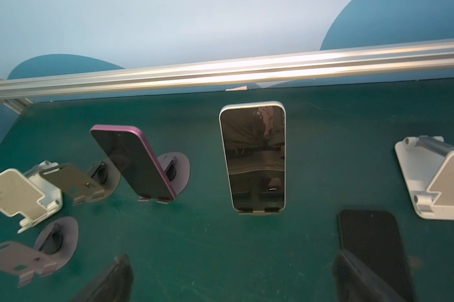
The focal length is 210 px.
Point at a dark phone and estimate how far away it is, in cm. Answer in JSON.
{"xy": [123, 143], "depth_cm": 26.6}
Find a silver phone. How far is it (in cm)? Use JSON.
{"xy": [253, 123], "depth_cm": 23.3}
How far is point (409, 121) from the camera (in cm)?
35.7
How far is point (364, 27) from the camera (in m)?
0.341
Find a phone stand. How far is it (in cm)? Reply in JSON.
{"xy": [447, 172], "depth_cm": 24.6}
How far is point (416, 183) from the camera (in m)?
0.300
